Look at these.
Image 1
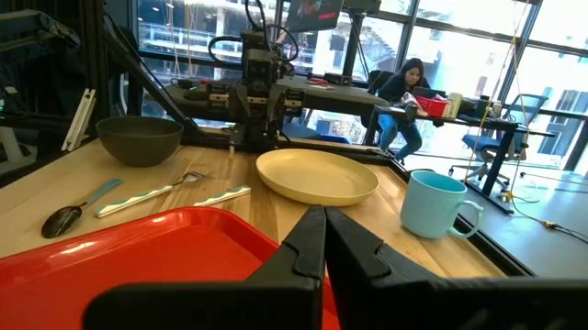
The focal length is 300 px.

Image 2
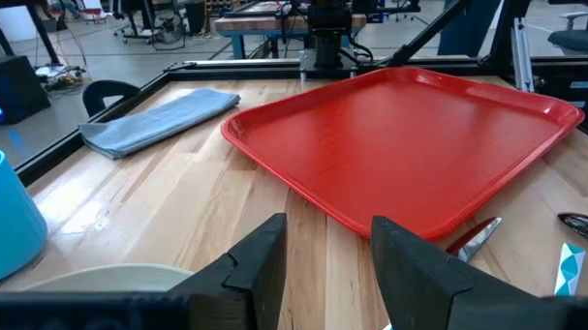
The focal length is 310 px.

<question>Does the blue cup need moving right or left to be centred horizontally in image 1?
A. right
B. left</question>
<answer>B.</answer>
